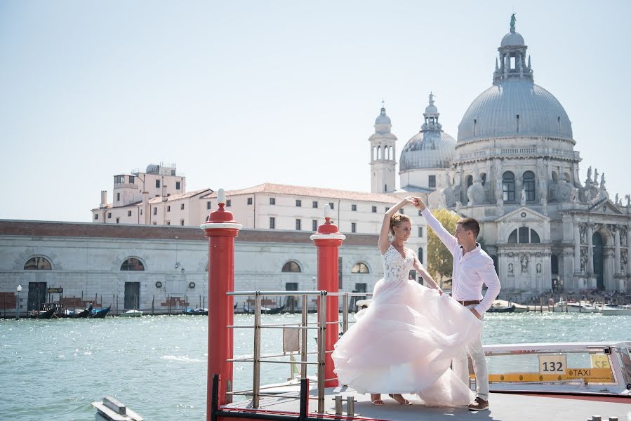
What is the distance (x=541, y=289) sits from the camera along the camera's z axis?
68.9 meters

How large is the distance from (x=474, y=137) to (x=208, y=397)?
70.9 m

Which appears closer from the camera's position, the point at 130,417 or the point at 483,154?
the point at 130,417

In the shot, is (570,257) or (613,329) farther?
(570,257)

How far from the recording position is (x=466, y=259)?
7238mm

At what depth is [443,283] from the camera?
72500 millimetres

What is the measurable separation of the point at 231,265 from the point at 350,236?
47091 mm

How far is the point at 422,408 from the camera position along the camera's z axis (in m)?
6.93

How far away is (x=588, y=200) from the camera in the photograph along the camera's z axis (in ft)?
242

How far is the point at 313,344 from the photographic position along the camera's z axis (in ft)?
85.8

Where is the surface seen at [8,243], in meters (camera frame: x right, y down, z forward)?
(-15.77, 1.67, 43.44)

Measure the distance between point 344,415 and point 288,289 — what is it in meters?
45.8

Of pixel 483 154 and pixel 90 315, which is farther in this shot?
pixel 483 154

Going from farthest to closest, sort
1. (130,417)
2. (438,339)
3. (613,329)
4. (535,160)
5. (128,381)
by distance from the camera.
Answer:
(535,160), (613,329), (128,381), (130,417), (438,339)

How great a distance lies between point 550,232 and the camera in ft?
234

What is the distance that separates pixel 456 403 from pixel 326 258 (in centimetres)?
270

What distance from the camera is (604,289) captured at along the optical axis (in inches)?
2864

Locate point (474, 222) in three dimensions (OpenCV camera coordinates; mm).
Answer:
(1352, 98, 7184)

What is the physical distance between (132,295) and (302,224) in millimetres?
17159

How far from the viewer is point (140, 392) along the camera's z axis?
1811 centimetres

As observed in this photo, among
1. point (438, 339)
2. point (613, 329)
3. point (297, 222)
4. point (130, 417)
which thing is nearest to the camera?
point (438, 339)

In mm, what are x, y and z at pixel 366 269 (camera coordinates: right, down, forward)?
(3364, 3848, 55594)

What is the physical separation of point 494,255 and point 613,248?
10.6 meters
